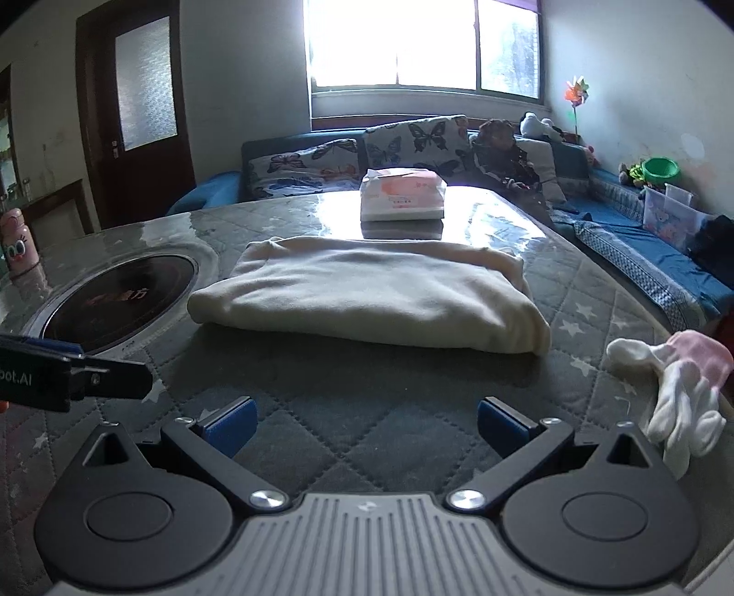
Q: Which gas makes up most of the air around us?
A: Nitrogen
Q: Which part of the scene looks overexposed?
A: The window at the back
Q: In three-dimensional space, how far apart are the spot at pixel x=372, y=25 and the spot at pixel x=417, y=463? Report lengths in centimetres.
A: 304.5 cm.
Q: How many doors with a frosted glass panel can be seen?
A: There is one door with a frosted glass panel.
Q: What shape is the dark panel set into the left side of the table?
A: It is round, though it looks like an oval from this angle.
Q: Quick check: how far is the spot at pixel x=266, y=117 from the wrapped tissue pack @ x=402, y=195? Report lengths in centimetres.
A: 179.0 cm.
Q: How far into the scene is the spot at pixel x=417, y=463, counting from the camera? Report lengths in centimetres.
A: 16.6 cm.
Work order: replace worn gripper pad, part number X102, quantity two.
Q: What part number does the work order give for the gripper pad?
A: X102
